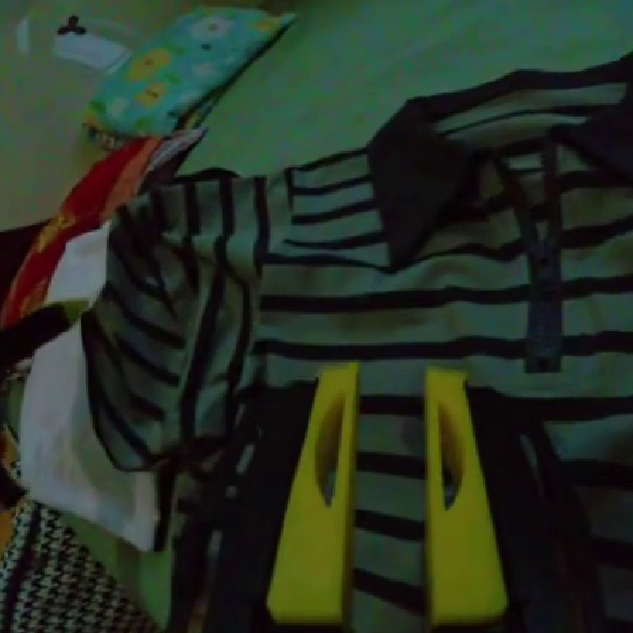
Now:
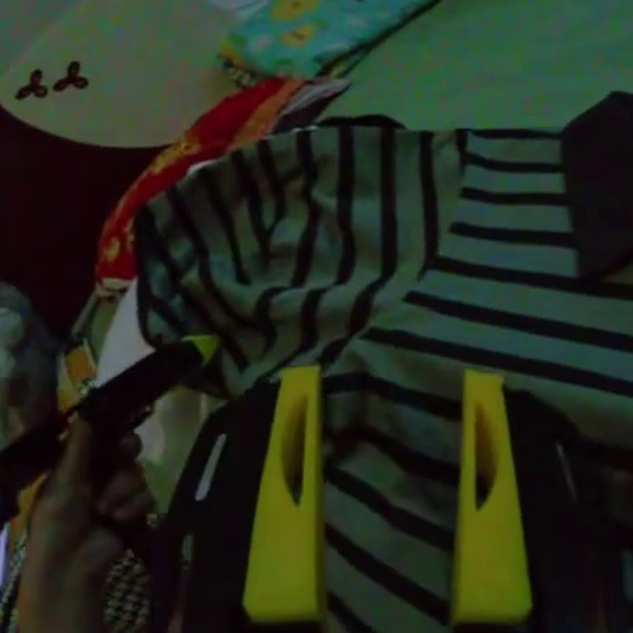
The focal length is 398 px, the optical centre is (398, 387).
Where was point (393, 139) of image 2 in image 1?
[230, 187]
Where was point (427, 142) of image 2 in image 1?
[260, 183]
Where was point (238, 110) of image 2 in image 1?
[106, 176]
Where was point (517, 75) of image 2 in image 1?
[343, 97]
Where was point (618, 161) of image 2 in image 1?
[411, 157]
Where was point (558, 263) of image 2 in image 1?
[375, 256]
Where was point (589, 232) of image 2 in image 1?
[394, 223]
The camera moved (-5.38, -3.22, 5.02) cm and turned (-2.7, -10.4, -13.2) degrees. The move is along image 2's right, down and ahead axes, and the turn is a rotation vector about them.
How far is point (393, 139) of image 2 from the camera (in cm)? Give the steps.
Same point in image 1: (230, 187)
Lens distortion: too large to triangulate
Depth by eye ~ 36.6 cm
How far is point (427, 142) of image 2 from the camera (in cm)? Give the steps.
Same point in image 1: (260, 183)
Lens distortion: too large to triangulate
Depth by eye ~ 36.3 cm
